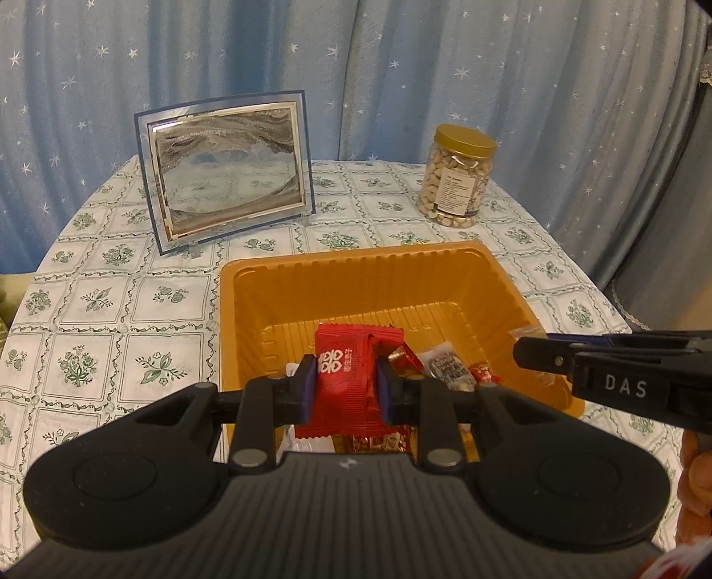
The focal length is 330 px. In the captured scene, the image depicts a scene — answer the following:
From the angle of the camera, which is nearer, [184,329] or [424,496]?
[424,496]

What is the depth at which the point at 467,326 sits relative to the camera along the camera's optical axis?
0.339 meters

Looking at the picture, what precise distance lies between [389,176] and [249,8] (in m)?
0.432

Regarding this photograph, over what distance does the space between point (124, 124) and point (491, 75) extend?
755 millimetres

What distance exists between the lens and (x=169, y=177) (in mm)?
328

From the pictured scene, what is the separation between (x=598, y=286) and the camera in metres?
1.120

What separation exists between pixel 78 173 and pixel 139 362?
22.47 inches

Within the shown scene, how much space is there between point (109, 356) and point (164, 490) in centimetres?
29.1

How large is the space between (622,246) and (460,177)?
3.534ft

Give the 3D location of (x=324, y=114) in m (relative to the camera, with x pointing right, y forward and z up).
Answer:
(-0.042, 0.564, 0.313)

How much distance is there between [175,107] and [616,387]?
17.15 inches

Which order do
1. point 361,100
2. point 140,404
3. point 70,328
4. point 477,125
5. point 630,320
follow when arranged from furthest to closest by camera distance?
point 630,320, point 477,125, point 361,100, point 70,328, point 140,404

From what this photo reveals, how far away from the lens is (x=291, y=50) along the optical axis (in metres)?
0.460

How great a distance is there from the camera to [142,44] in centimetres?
39.3

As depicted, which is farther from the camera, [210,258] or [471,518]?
[210,258]

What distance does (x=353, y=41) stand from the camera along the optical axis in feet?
1.602

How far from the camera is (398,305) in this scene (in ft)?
1.129

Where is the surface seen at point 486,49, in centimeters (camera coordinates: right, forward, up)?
(28.6, 51.4, 47.8)

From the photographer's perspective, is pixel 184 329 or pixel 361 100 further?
pixel 361 100

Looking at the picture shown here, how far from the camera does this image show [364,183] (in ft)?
1.835

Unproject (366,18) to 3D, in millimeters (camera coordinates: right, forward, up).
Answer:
(34, 453, 468)

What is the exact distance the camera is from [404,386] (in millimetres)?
103

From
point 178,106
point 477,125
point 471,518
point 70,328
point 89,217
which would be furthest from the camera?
point 477,125
